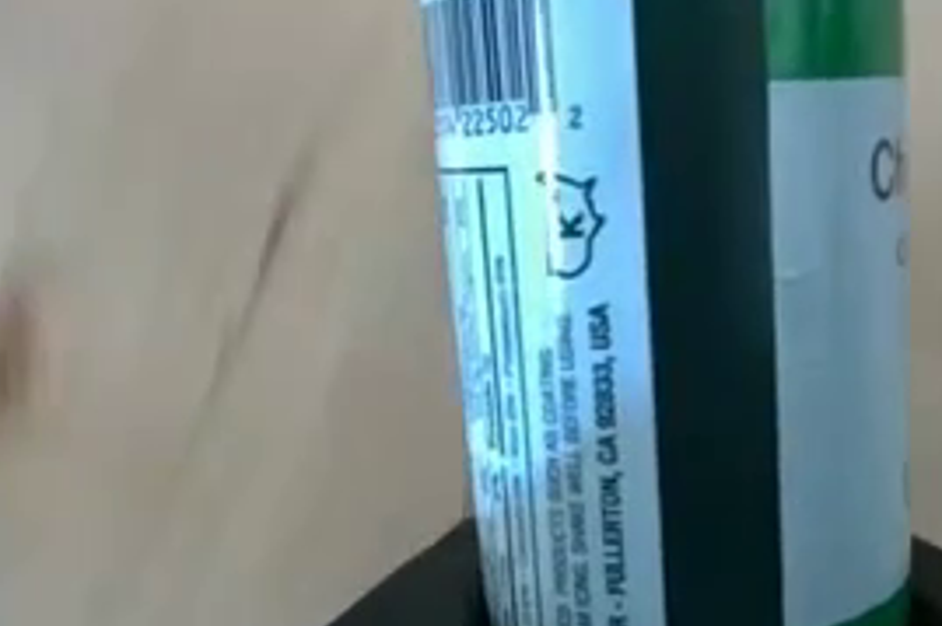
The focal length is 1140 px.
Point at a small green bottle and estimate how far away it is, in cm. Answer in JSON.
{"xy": [667, 333], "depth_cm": 7.0}
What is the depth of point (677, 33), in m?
0.067
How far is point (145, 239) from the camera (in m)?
0.138
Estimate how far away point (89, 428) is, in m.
0.140
